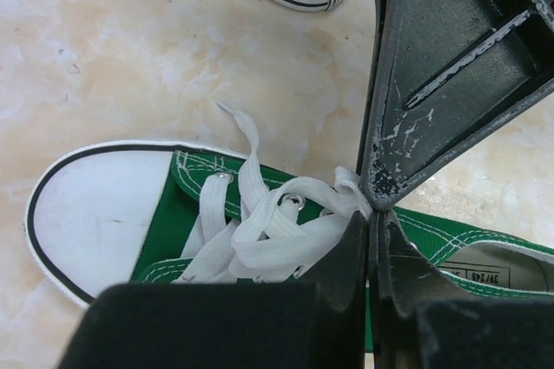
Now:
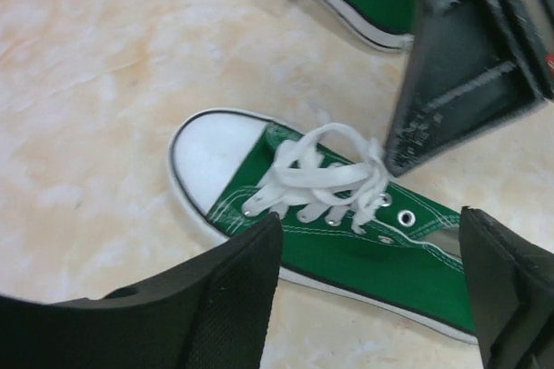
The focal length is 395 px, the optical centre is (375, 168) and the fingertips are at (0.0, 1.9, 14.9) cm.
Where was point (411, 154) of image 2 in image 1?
[399, 173]
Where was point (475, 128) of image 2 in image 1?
[485, 122]
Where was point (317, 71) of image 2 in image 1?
[224, 54]
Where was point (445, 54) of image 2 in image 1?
[426, 17]
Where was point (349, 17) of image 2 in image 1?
out of view
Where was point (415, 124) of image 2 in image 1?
[398, 128]
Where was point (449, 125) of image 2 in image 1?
[445, 121]
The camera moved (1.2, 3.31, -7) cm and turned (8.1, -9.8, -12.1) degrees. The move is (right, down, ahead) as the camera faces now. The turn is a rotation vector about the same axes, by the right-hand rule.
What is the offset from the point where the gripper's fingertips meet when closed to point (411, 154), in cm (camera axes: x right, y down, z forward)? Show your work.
In image 1: (399, 173)
Lens distortion: small
With the camera's turn undone = (399, 173) rotated by (-8.1, 9.8, 12.1) degrees = (461, 242)
Parallax in y = 242 − 154 = 88 px
Pixels from centre = 242 − 168 = 74 px
Depth = (focal length × move down − pixels from centre × move ahead) / parallax = (395 × 3.31 − 74 × (-7)) / 88 = (1307.45 − (-518)) / 88 = 1825.45 / 88 = 20.7 cm
Right of the camera = (x − centre x) × depth / focal length = (411 − 375) × 20.7 / 395 = 1.9 cm
Down from the camera = (y − centre y) × depth / focal length = (154 − 168) × 20.7 / 395 = -0.7 cm
Offset = (right, down, depth) − fingertips = (1.9, -0.7, 20.7) − (0.0, 1.9, 14.9) = (1.9, -2.6, 5.8) cm
Would closing now pinch that exact spot? no
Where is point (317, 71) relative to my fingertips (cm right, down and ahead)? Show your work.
In image 1: (224, 54)
Lens distortion: small
With the camera's turn undone = (224, 54) rotated by (-8.1, 9.8, 12.1) degrees = (320, 96)
Parallax in y = 96 − 71 = 25 px
Pixels from centre = 96 − 168 = -72 px
Depth = (focal length × move down − pixels from centre × move ahead) / parallax = (395 × 3.31 − (-72) × (-7)) / 25 = (1307.45 − 504) / 25 = 803.45 / 25 = 32.1 cm
Right of the camera = (x − centre x) × depth / focal length = (317 − 375) × 32.1 / 395 = -4.7 cm
Down from the camera = (y − centre y) × depth / focal length = (71 − 168) × 32.1 / 395 = -7.9 cm
Offset = (right, down, depth) − fingertips = (-4.7, -7.9, 32.1) − (0.0, 1.9, 14.9) = (-4.7, -9.8, 17.2) cm
Would closing now pinch that exact spot? no
